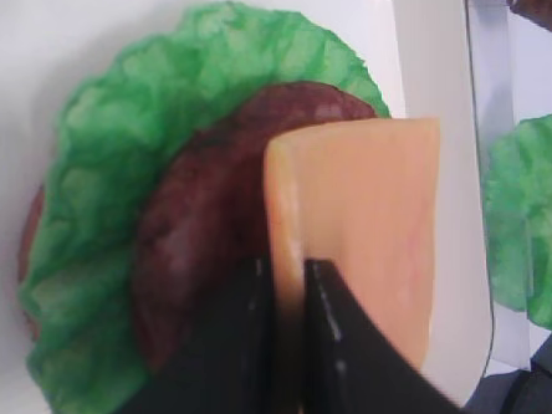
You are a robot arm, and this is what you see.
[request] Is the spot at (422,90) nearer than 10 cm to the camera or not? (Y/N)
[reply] N
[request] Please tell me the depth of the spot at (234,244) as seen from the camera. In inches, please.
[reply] 5.3 in
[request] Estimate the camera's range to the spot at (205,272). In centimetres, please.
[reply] 13.2 cm
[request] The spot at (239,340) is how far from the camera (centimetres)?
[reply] 8.8 cm
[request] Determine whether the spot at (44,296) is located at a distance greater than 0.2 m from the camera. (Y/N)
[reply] N
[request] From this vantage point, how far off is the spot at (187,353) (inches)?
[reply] 3.4 in
